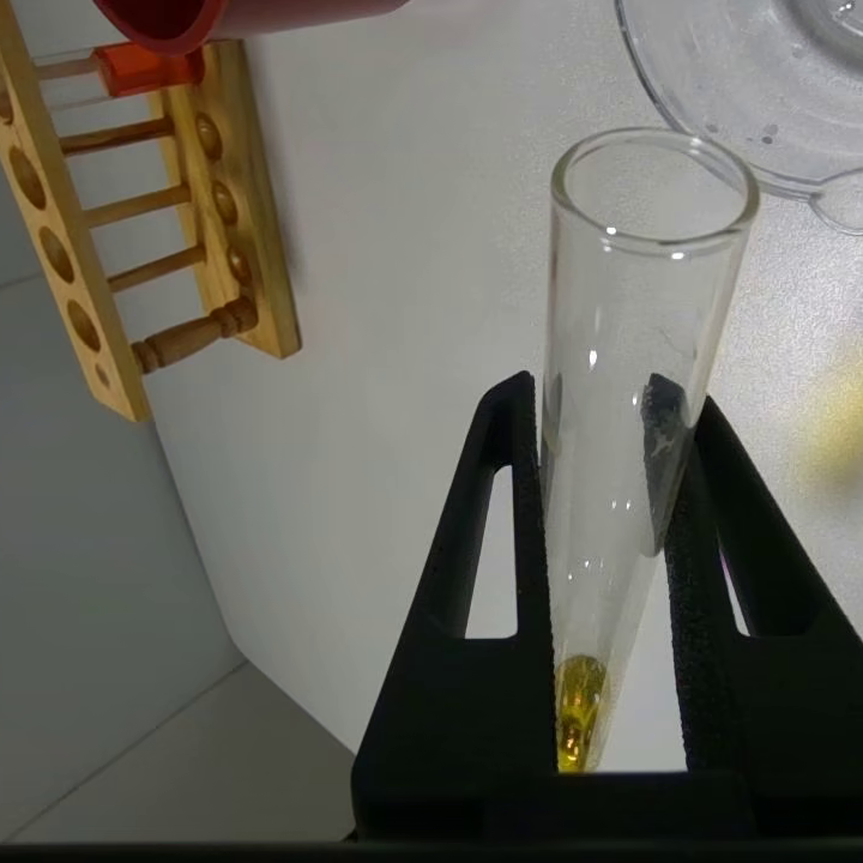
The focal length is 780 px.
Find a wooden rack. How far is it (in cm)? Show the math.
Pixel: (200, 124)
Edges: (23, 217), (258, 126)
Apparent size = sqrt((258 - 23)^2 + (217 - 126)^2) = 252 px
Physical size ≈ 9.4 cm
Depth = focal length * physical size / apparent size = 780 * 9.4 / 252 = 29.1 cm
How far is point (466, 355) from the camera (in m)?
0.299
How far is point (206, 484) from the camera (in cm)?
56.1
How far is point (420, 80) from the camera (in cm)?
25.0
